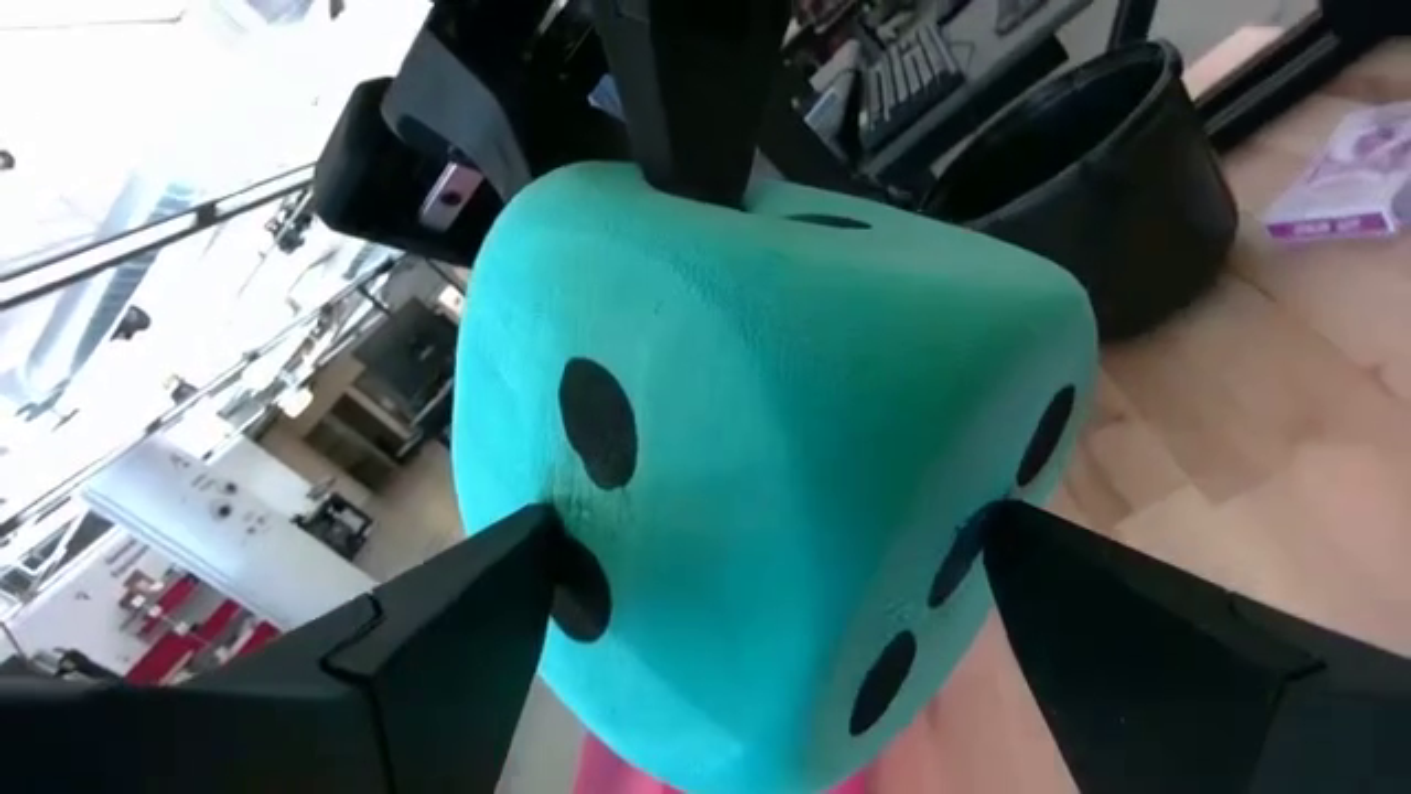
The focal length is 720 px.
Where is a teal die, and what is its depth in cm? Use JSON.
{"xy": [761, 442], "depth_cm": 7.5}
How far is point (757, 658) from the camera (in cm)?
8.0
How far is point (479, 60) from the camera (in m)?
0.153
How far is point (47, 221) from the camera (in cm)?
346.5
